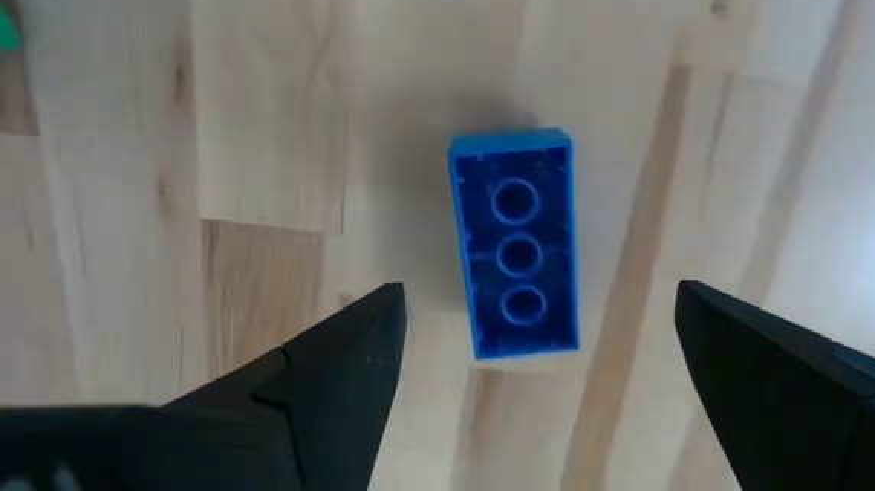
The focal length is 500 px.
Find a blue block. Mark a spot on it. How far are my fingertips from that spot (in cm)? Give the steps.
Where the fingertips would meet: at (546, 301), depth ≈ 10.9 cm
Blue block: at (508, 167), depth ≈ 13.2 cm
Ahead = object depth − fingertip depth = 13.2 − 10.9 = 2.3 cm
Right of the fingertips ≈ -0.8 cm
Down from the fingertips ≈ -3.2 cm
Total distance = √(ahead² + right² + down²) = √(2.3² + (-0.8)² + (-3.2)²) = 4.0 cm
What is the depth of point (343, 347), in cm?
7.5
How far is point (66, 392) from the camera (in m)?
0.173
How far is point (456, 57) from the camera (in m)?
0.140
